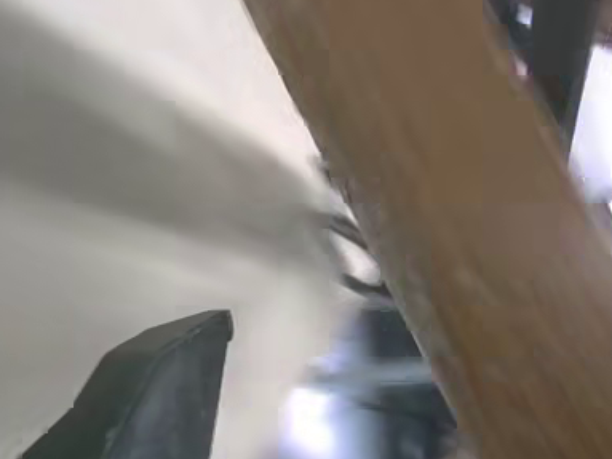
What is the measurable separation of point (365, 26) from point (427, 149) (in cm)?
1.9

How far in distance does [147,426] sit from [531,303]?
0.145 feet

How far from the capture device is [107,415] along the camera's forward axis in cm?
6.6

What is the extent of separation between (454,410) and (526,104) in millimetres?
38

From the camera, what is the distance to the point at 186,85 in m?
0.229

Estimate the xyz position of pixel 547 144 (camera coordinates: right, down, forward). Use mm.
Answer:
(29, -10, 75)

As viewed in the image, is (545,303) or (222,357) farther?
(222,357)

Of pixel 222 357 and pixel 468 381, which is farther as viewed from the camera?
pixel 222 357

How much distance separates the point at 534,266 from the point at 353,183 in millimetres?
25

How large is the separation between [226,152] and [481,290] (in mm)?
186

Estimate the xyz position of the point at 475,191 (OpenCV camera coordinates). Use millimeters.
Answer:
(20, -5, 74)

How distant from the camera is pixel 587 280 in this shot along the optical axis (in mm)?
67

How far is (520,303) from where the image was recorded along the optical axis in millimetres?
69

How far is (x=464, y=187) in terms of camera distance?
75mm

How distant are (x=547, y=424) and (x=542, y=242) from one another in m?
0.021

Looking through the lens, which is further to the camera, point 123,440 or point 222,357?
point 222,357

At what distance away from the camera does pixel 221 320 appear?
3.85 inches

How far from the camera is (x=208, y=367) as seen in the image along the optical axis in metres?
0.092

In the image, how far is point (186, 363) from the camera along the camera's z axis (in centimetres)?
8.1

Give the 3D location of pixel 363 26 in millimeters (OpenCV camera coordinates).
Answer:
(8, -26, 83)

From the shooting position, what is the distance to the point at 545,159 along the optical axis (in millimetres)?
74
